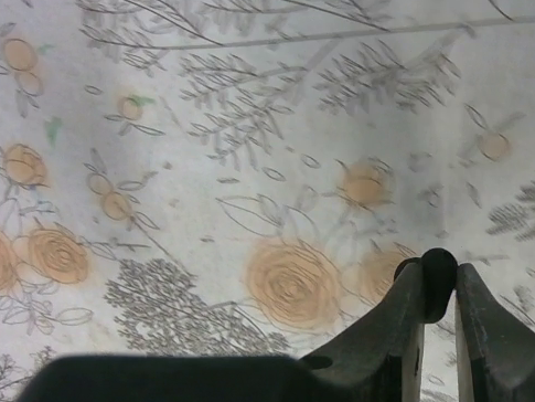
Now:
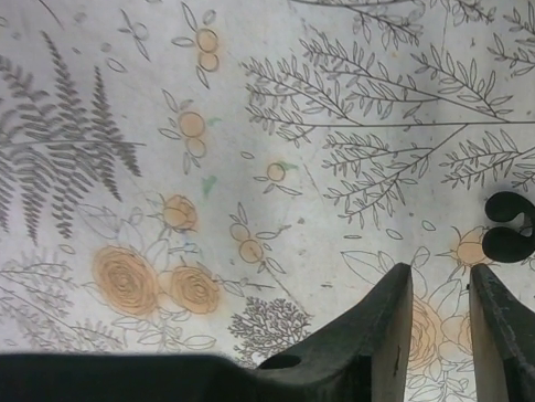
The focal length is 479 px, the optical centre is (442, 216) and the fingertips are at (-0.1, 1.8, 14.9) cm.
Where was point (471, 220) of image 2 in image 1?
[357, 152]
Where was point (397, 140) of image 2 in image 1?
[264, 61]
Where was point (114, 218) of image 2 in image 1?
out of view
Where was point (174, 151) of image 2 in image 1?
[4, 90]
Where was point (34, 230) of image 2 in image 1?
out of view
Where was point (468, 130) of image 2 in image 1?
[342, 44]
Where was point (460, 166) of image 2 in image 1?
[339, 87]
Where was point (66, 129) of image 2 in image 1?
out of view
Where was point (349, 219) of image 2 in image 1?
[221, 159]
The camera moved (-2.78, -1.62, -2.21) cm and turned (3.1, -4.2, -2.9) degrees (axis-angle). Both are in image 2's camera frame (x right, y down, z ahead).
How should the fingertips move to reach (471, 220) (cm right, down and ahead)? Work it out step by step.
Match in image 1: (357, 152)
Lens distortion: small
Corrected for the turn = (357, 152) rotated by (-3.1, 4.2, 2.9) degrees = (396, 175)
Disparity in x = 396 - 471 = -75 px
Pixels from centre = 396 - 442 = -46 px
Depth = (focal length × move right - pixels from centre × move ahead) / disparity = (479 × (-2.78) - (-46) × (-2.21)) / (-75) = (-1331.62 - 101.66) / (-75) = -1433.28 / (-75) = 19.1 cm
Right of the camera = (x - centre x) × depth / focal length = (471 - 442) × 19.1 / 479 = 1.2 cm
Down from the camera = (y - centre y) × depth / focal length = (220 - 216) × 19.1 / 479 = 0.2 cm
From the fingertips = (right, down, depth) - fingertips = (1.2, 0.2, 19.1) - (-0.1, 1.8, 14.9) = (1.3, -1.6, 4.2) cm
Would the fingertips close on that exact spot? no
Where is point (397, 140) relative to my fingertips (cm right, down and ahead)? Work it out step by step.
Match in image 1: (264, 61)
Lens distortion: small
Corrected for the turn = (264, 61) rotated by (-3.1, 4.2, 2.9) degrees = (312, 85)
Disparity in x = 312 - 397 = -85 px
Pixels from centre = 312 - 442 = -130 px
Depth = (focal length × move right - pixels from centre × move ahead) / disparity = (479 × (-2.78) - (-130) × (-2.21)) / (-85) = (-1331.62 - 287.3) / (-85) = -1618.92 / (-85) = 19.0 cm
Right of the camera = (x - centre x) × depth / focal length = (397 - 442) × 19.0 / 479 = -1.8 cm
Down from the camera = (y - centre y) × depth / focal length = (140 - 216) × 19.0 / 479 = -3.0 cm
From the fingertips = (right, down, depth) - fingertips = (-1.8, -3.0, 19.0) - (-0.1, 1.8, 14.9) = (-1.7, -4.8, 4.1) cm
Would the fingertips close on that exact spot? no
